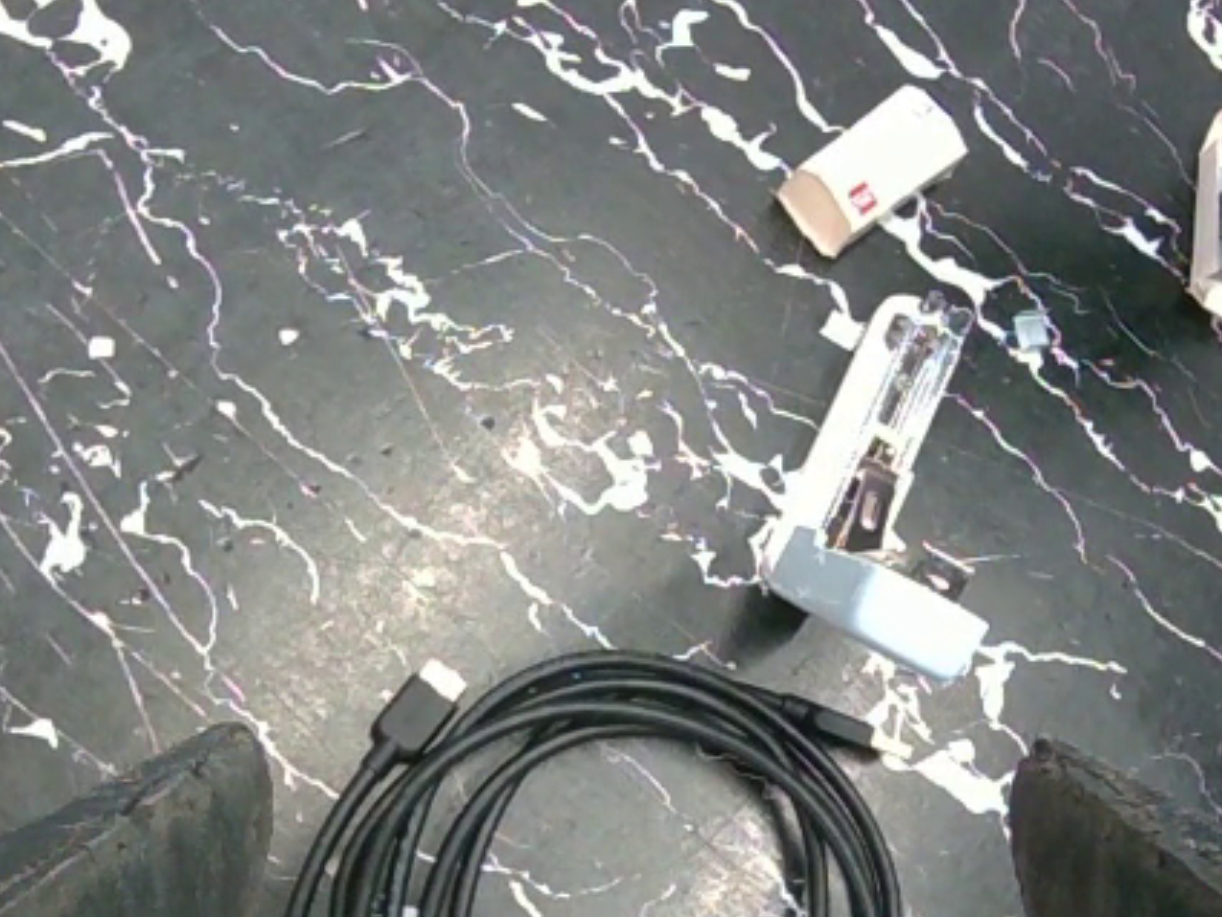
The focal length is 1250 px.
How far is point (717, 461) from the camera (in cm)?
37.2
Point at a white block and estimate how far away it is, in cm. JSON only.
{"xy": [895, 153], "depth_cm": 38.0}
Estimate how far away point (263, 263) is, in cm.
34.8
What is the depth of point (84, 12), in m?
0.35
